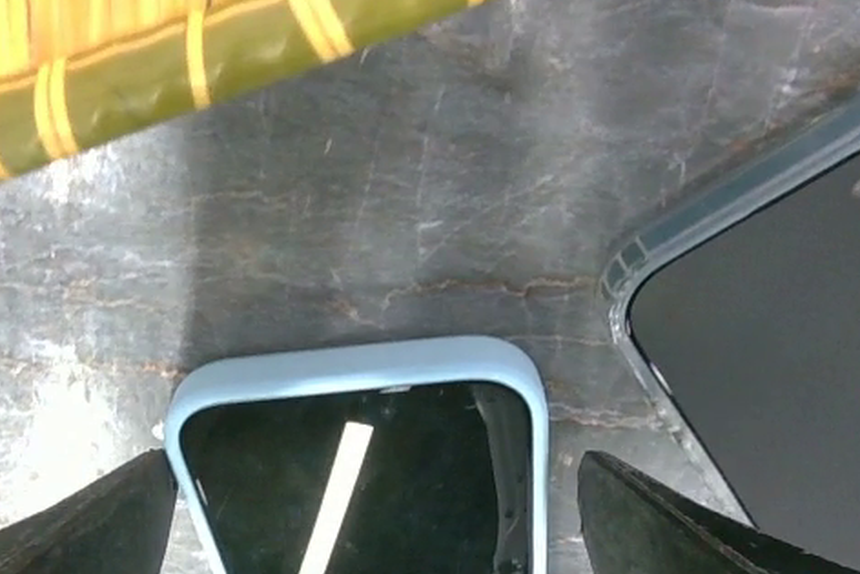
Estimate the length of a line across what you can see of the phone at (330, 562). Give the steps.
Physical span ~ 7.6 cm
Opposite edges: (213, 573), (545, 543)
Span in the image = sqrt((545 - 213)**2 + (573 - 543)**2) = 333 px
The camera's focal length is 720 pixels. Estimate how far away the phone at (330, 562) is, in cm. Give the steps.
Depth = focal length * physical span / span in the image = 720 * 7.6 / 333 = 16.4 cm
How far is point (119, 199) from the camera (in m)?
0.122
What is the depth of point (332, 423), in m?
0.140
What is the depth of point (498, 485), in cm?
15.1
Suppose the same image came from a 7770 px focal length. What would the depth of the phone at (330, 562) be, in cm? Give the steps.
Depth = focal length * physical span / span in the image = 7770 * 7.6 / 333 = 177.3 cm
